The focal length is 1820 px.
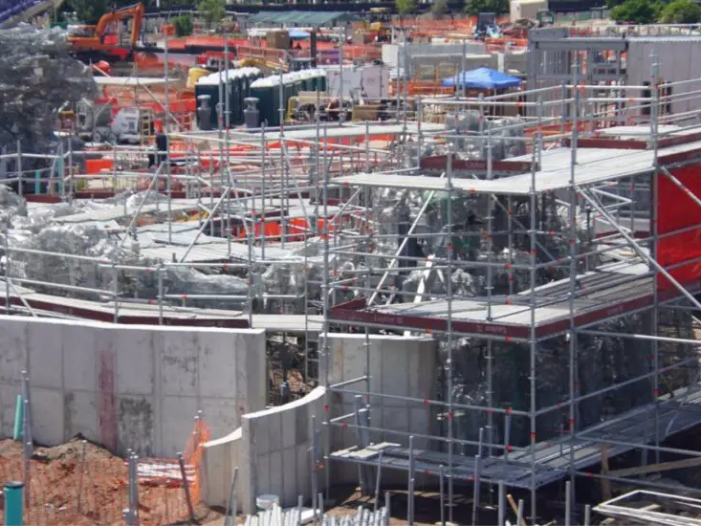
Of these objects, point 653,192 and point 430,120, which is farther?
point 430,120

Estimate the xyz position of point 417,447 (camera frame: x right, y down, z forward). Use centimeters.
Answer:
(83, 228, 2262)

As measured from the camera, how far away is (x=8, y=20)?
259ft

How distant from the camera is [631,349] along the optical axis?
916 inches

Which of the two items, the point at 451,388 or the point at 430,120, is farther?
the point at 430,120

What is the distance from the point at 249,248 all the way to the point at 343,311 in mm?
2449

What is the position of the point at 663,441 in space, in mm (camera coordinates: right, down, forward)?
(3896, 2222, 22758)

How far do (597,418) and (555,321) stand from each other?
237cm

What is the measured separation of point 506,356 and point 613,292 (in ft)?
5.87

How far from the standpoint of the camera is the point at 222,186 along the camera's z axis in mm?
28513

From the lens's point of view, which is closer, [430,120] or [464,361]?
[464,361]

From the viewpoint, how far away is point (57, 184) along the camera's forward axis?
40.3m

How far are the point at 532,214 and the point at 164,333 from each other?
5361 mm

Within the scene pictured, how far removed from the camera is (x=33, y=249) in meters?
26.7

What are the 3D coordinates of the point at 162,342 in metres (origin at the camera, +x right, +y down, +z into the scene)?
(-2.42, 1.03, 23.42)

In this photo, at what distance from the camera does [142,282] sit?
25660 mm

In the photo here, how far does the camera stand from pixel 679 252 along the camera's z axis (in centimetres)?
2332

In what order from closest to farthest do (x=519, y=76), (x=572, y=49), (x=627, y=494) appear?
(x=627, y=494) → (x=572, y=49) → (x=519, y=76)

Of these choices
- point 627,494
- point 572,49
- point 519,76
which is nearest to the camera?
point 627,494

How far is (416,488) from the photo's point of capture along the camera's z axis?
887 inches

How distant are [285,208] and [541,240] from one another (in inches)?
295

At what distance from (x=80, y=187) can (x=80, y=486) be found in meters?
17.8

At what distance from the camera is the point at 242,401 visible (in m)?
23.1
